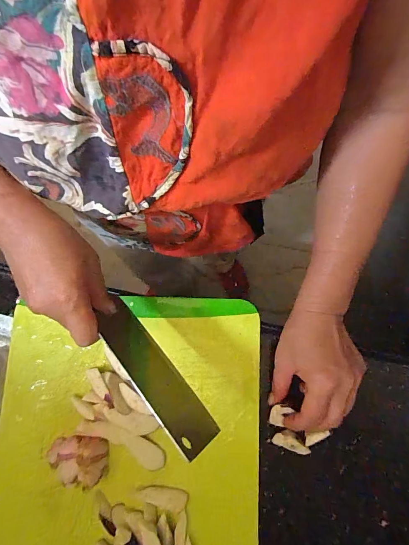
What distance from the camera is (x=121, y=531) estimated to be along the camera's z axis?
31.7 centimetres

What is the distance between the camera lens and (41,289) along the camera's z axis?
24.8 centimetres

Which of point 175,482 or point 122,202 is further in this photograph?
point 175,482

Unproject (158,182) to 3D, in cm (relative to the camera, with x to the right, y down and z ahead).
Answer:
(-3.5, -6.8, 24.1)

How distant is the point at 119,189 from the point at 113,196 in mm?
10

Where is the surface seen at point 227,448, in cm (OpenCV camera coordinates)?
(2.4, 18.9, 34.3)

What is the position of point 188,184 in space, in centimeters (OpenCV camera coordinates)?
(-1.3, -6.6, 24.2)

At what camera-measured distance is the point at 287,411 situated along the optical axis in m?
0.328

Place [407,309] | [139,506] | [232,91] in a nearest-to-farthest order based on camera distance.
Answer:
[232,91], [139,506], [407,309]

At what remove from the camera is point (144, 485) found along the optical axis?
336 millimetres

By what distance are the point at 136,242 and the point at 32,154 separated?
217mm

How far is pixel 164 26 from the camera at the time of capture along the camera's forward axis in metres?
0.161

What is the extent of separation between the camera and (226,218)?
0.354 m

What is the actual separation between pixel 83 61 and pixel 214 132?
80 mm

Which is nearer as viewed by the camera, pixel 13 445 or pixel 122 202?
pixel 122 202

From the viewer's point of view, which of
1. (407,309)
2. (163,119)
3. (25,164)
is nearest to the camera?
(163,119)

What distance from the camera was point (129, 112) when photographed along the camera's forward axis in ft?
0.642

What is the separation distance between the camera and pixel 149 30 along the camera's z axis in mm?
161

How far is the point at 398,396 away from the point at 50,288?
17.52 inches

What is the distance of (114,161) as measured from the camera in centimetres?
22.2

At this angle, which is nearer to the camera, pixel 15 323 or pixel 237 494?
pixel 237 494

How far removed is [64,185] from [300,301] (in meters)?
0.239

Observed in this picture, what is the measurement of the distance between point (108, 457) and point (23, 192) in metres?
0.282
